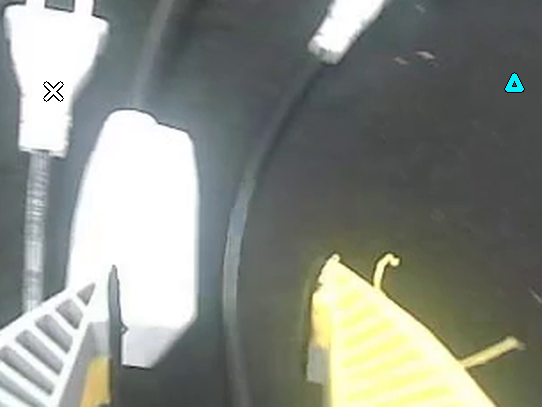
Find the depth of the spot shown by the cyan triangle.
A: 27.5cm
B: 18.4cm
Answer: A
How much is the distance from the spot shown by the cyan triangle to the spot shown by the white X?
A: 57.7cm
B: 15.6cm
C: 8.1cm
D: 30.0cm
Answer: B
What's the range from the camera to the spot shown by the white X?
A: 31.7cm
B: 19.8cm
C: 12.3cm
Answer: B
